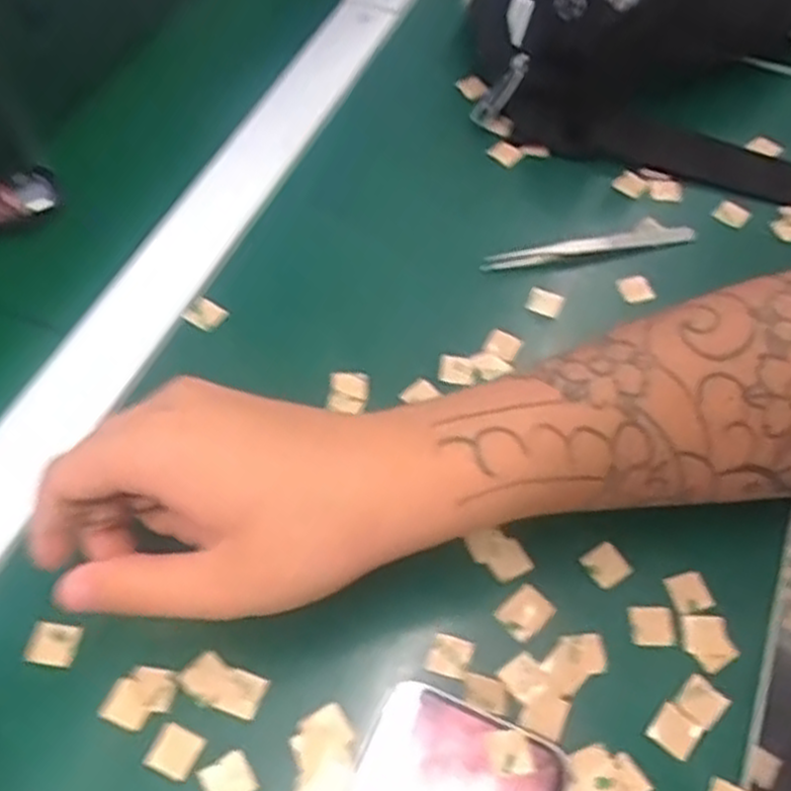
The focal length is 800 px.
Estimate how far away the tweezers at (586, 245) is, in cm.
42.4
